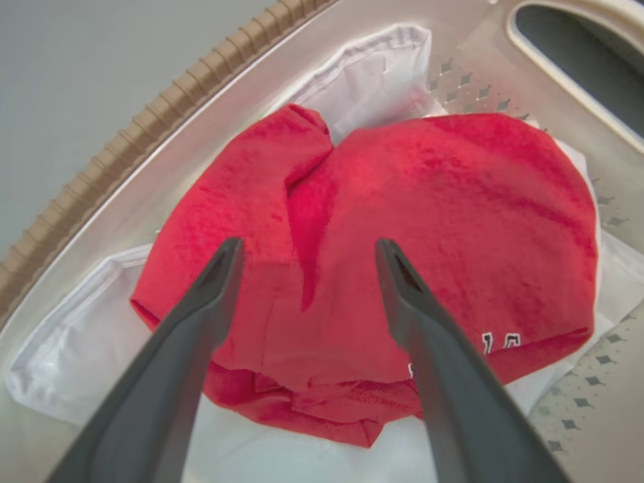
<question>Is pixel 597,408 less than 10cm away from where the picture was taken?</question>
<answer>nope</answer>
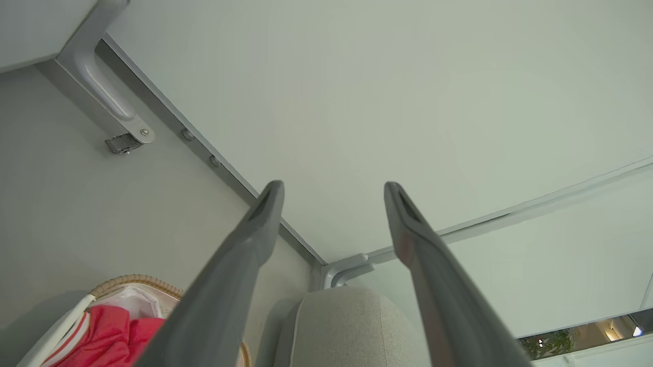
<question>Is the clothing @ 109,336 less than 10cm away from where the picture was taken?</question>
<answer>nope</answer>
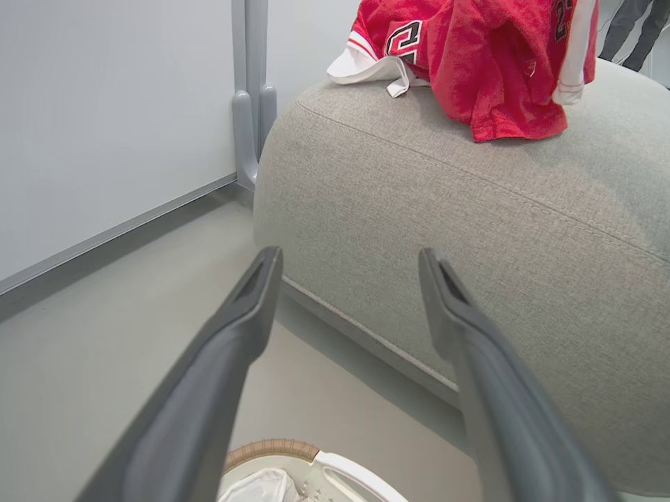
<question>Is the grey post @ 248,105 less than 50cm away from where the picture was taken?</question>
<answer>nope</answer>
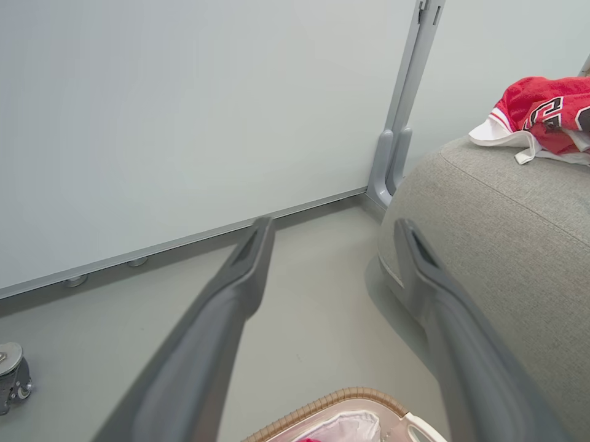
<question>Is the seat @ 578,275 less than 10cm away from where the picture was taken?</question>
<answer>nope</answer>
